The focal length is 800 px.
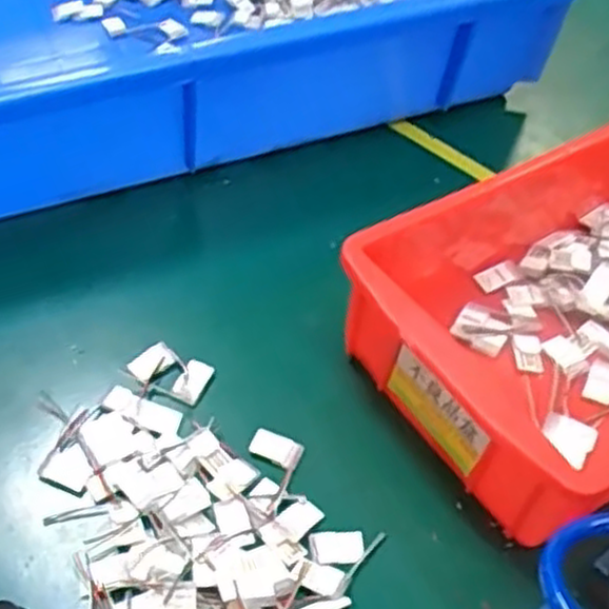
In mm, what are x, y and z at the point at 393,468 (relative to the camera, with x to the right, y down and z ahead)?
(36, 68, 328)

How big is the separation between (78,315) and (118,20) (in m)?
0.22

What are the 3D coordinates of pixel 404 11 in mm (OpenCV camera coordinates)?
(43, -131, 389)

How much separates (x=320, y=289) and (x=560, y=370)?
4.35 inches

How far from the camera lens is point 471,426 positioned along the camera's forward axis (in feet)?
1.02

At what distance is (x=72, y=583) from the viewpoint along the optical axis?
0.915ft

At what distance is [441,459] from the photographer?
327 mm

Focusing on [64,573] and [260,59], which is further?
[260,59]

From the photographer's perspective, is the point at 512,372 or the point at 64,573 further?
the point at 512,372

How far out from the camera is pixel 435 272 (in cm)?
37.3

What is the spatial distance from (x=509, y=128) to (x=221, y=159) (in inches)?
6.79

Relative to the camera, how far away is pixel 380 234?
0.33m

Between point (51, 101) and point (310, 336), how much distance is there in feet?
0.49

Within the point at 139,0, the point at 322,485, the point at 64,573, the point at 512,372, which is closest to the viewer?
the point at 64,573

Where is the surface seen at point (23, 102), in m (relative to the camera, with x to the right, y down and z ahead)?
(-0.116, -0.082, 0.332)

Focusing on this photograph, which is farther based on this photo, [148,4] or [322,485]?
[148,4]

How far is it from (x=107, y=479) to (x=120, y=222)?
5.83 inches

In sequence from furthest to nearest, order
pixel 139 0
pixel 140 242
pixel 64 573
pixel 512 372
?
pixel 139 0 → pixel 140 242 → pixel 512 372 → pixel 64 573

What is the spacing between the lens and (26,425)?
0.32 meters

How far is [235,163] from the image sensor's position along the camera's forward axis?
43.1cm

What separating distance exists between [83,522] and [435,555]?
13.5 centimetres

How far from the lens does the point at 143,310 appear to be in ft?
1.19

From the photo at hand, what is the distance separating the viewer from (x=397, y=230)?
33.0 centimetres
